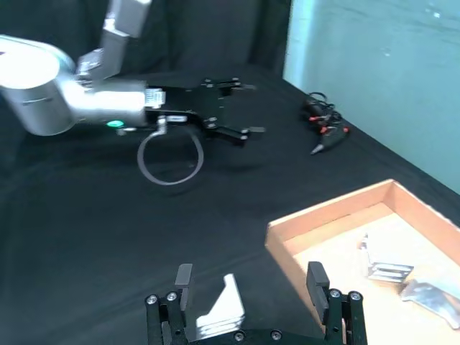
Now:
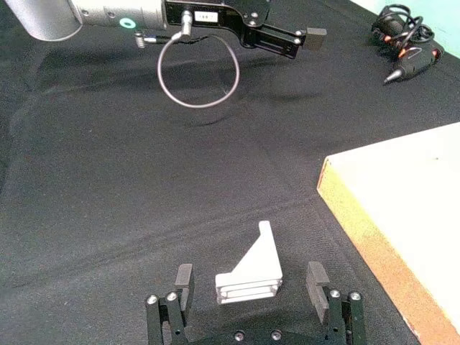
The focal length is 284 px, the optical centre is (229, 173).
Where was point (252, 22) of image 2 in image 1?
[210, 125]
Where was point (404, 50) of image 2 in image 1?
[324, 128]
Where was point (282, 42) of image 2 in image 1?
[232, 138]
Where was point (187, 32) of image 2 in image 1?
[163, 132]
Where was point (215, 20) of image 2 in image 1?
[184, 120]
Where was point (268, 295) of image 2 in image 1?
[234, 330]
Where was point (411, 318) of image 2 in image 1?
hidden
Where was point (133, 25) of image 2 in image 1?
[118, 125]
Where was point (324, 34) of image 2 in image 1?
[263, 131]
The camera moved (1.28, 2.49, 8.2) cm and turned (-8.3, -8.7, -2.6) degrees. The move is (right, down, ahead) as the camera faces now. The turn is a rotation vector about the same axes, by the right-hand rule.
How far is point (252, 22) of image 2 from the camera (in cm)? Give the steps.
Same point in image 1: (210, 125)
Lens distortion: small
Without the rotation = (210, 125) rotated by (8.3, 8.7, 2.6) degrees = (257, 81)
Parallax in y = 81 − 22 = 59 px
Pixels from centre = 81 − 173 = -92 px
Depth = (focal length × move down − pixels from centre × move ahead) / parallax = (284 × 2.49 − (-92) × 8.2) / 59 = (707.16 − (-754.4)) / 59 = 1461.56 / 59 = 24.8 cm
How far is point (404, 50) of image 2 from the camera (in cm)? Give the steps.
Same point in image 1: (324, 128)
Lens distortion: small
Without the rotation = (324, 128) rotated by (8.3, 8.7, 2.6) degrees = (383, 86)
Parallax in y = 86 − 50 = 36 px
Pixels from centre = 86 − 173 = -87 px
Depth = (focal length × move down − pixels from centre × move ahead) / parallax = (284 × 2.49 − (-87) × 8.2) / 36 = (707.16 − (-713.4)) / 36 = 1420.56 / 36 = 39.5 cm
